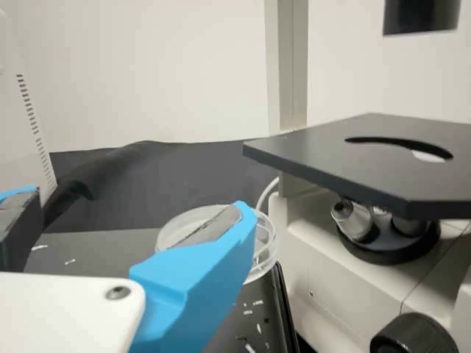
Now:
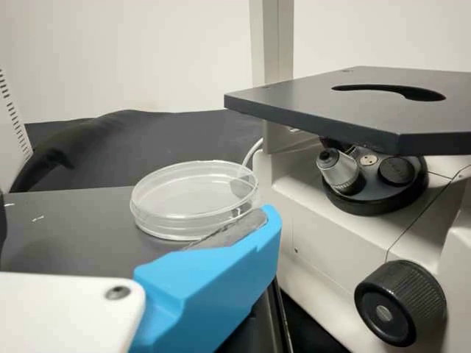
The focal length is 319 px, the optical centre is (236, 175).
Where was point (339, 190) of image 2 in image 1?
[354, 239]
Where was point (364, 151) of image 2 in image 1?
hidden
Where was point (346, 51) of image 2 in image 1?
[359, 87]
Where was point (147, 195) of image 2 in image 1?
[170, 242]
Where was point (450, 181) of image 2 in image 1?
[461, 232]
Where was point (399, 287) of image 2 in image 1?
[413, 342]
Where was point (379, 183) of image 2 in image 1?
[392, 233]
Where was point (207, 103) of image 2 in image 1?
[223, 134]
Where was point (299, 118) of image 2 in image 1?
[313, 174]
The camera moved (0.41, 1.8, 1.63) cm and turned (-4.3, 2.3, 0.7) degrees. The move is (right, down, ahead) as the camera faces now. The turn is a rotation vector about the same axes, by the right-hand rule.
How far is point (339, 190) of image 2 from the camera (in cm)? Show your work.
In image 1: (354, 239)
Lens distortion: small
Corrected for the turn = (354, 239) rotated by (4.3, -2.3, -0.7) degrees = (339, 212)
Shift in y = 212 - 190 = 22 px
Pixels from centre = 212 - 175 = 37 px
Depth = (focal length * move down - pixels from centre * move ahead) / shift = (319 * 1.8 - 37 * 1.63) / 22 = (574.2 - 60.31) / 22 = 513.89 / 22 = 23.4 cm
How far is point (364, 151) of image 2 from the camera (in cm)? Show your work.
In image 1: hidden, so can't triangulate
Estimated depth ~ 25.8 cm
